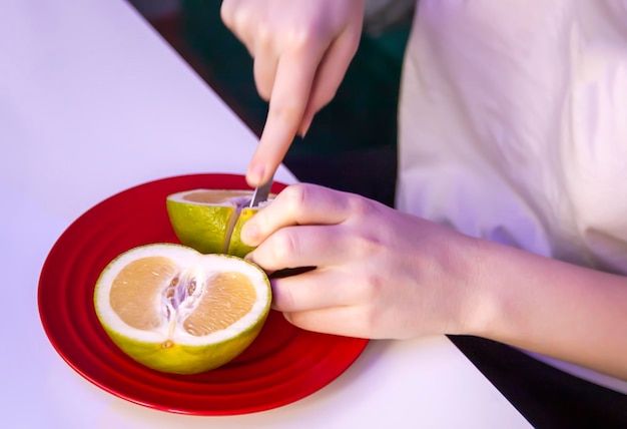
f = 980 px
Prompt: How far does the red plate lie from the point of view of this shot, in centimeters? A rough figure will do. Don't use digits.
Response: fifty-five centimetres

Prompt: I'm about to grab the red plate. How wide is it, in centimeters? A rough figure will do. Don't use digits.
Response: eighteen centimetres

